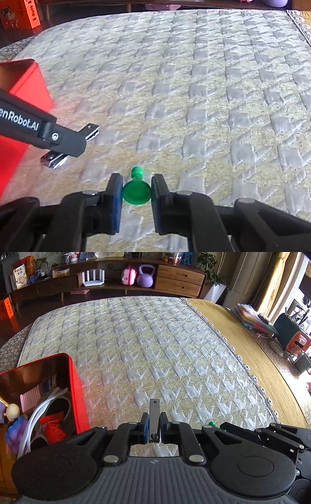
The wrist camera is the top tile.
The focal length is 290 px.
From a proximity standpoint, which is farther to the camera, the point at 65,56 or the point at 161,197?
the point at 65,56

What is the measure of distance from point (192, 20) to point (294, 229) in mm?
478

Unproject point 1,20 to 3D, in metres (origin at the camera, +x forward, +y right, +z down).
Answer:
(2.290, -1.449, -0.995)

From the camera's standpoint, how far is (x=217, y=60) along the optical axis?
37.2 centimetres

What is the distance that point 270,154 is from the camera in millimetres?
235

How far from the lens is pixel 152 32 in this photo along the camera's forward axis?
47.2 centimetres

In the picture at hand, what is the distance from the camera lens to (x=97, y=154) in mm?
263

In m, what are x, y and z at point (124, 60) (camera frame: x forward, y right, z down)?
(0.403, -0.045, -0.095)

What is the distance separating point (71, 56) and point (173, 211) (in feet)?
1.321

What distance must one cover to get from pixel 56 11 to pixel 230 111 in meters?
2.413

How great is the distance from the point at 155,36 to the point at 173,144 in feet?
0.850

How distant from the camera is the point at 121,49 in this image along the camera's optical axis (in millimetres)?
435

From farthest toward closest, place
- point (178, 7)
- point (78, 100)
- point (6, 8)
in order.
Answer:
point (6, 8), point (178, 7), point (78, 100)

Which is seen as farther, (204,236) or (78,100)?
(78,100)

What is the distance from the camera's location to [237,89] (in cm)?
31.6

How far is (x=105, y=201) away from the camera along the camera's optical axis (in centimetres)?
10.0

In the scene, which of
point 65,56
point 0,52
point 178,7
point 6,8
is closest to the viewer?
point 65,56

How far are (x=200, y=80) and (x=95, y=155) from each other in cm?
15.7

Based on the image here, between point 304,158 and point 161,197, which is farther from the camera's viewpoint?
point 304,158

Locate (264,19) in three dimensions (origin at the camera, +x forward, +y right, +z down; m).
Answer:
(0.469, 0.202, -0.192)

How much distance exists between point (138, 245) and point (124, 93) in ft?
0.643

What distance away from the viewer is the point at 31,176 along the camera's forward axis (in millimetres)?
250

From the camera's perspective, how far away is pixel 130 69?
1.253 feet
